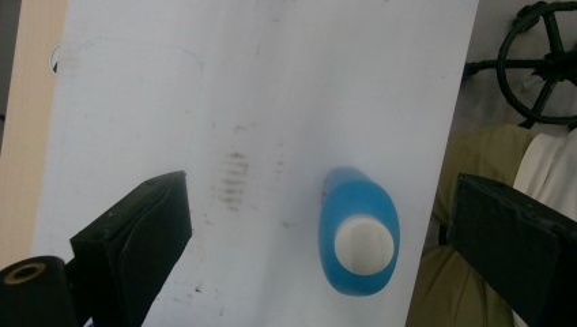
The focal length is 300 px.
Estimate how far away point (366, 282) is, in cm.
18.7
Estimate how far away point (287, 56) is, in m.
0.355
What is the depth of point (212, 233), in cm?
37.3
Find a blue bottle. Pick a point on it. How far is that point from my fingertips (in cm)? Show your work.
Where the fingertips would meet: at (314, 183), depth ≈ 11.4 cm
Blue bottle: at (359, 221), depth ≈ 16.6 cm
Forward = object depth - fingertip depth = 16.6 - 11.4 = 5.2 cm
Right of the fingertips ≈ 3.0 cm
Down from the fingertips ≈ 2.5 cm
Distance = sqrt(forward^2 + right^2 + down^2) = sqrt(5.2^2 + 3.0^2 + 2.5^2) = 6.5 cm
